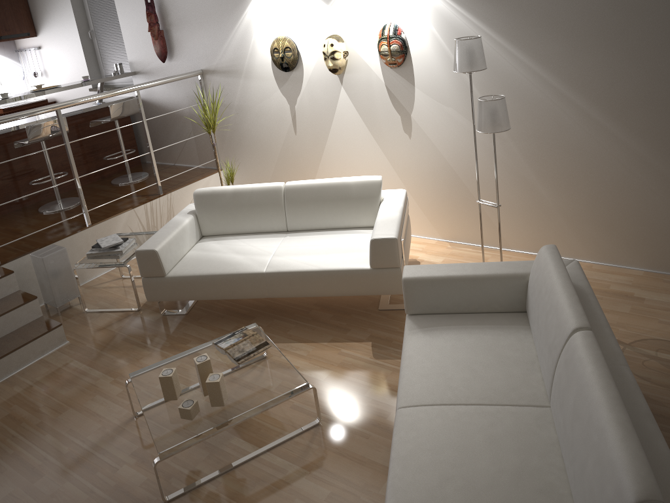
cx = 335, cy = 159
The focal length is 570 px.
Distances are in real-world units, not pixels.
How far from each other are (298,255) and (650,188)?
230 centimetres

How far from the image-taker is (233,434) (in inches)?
112

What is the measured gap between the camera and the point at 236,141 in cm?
574

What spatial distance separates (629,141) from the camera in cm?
362

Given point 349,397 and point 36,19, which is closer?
point 349,397

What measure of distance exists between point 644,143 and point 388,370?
2106 millimetres

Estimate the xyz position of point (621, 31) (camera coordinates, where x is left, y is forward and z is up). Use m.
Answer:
(-1.73, 3.47, 0.77)

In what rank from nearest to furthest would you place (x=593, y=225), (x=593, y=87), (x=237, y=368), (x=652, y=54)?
1. (x=237, y=368)
2. (x=652, y=54)
3. (x=593, y=87)
4. (x=593, y=225)

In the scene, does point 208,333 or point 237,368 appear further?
point 208,333

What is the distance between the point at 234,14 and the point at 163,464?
375cm

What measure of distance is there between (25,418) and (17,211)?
2.83m

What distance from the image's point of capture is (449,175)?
14.6 feet

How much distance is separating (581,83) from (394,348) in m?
2.04

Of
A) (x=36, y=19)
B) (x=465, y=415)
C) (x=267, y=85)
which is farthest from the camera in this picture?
(x=36, y=19)

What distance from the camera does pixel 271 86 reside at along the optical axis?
207 inches

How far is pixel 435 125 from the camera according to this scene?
4.39 meters

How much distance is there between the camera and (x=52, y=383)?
11.4 feet

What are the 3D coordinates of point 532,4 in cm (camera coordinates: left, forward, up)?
(-128, 371, 101)

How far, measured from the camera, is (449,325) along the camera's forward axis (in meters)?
2.81

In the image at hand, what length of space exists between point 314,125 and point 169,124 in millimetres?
2021

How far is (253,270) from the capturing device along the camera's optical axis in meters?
3.73

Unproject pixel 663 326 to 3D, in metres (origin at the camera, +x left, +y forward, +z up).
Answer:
(-1.84, 3.22, -0.94)
